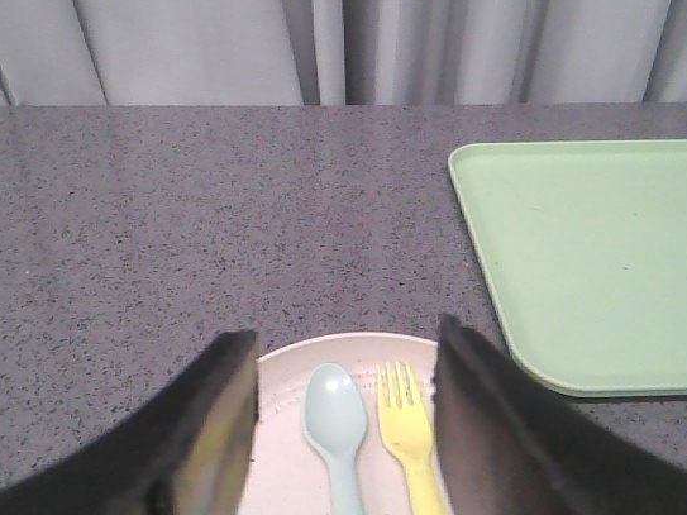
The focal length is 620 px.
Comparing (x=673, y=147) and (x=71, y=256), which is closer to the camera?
(x=71, y=256)

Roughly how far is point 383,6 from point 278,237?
0.26 m

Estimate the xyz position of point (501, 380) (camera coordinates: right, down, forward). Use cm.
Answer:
(2.4, 1.8, 9.4)

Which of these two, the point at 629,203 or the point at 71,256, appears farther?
the point at 629,203

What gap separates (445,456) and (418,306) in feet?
0.95

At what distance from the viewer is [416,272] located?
0.42 metres

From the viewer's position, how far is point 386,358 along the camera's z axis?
0.35 m

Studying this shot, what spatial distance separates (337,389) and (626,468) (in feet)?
0.89

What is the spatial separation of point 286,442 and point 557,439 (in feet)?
0.86

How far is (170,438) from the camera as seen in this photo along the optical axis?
79mm

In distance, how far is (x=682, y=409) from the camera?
33.9cm

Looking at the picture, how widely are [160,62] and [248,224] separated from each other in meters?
0.23

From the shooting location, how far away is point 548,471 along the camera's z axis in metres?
0.07

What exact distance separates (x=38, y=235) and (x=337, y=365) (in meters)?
0.25

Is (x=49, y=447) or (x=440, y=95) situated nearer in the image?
(x=49, y=447)

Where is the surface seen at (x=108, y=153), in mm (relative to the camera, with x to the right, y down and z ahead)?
(-206, -91, 542)

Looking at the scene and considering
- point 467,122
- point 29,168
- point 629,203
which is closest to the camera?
point 629,203

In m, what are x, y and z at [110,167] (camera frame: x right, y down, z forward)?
(-0.197, -0.076, 0.524)

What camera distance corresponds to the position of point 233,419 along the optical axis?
100 millimetres

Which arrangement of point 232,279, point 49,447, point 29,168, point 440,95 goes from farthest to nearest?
point 440,95 > point 29,168 > point 232,279 > point 49,447

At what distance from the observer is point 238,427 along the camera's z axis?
0.336ft

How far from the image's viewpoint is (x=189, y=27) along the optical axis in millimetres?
560

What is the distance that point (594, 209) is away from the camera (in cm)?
47.5
